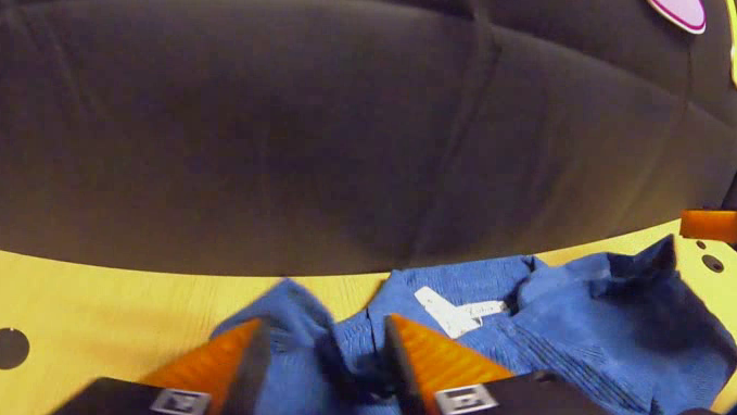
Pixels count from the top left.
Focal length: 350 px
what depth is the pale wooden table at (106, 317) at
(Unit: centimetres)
22 centimeters
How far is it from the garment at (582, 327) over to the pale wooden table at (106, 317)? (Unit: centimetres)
42 centimeters
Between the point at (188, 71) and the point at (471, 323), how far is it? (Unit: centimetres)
29 centimeters
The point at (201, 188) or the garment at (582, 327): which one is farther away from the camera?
the garment at (582, 327)
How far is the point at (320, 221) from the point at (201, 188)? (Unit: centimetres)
9 centimeters
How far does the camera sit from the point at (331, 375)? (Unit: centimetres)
23 centimeters
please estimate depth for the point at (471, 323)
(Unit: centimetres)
27 centimeters
